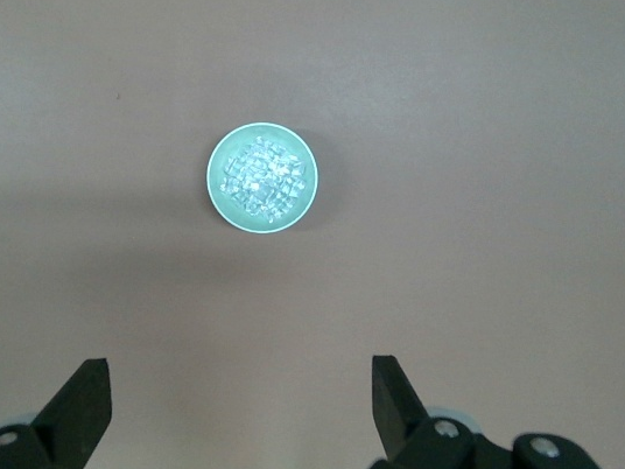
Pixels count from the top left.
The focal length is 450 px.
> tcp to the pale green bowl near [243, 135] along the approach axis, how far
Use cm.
40.9 centimetres.
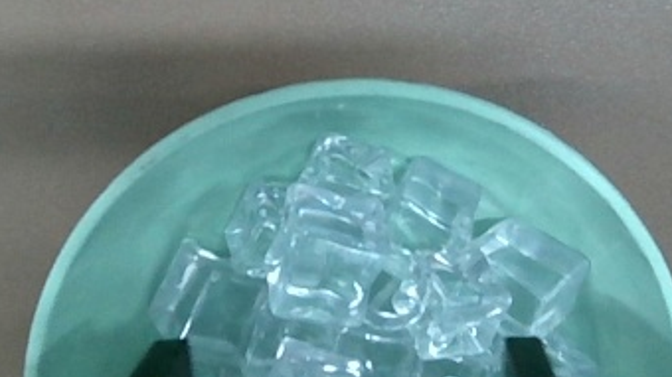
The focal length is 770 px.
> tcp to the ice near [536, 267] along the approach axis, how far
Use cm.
1.6 centimetres.
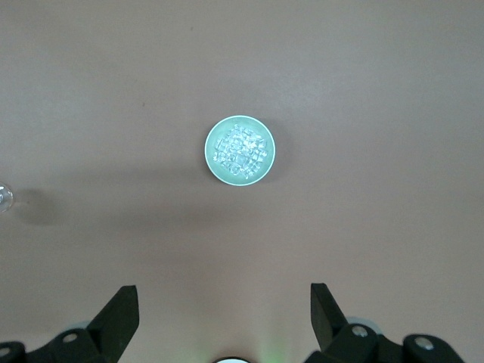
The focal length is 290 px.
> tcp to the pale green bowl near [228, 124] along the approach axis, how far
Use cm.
42.3 centimetres.
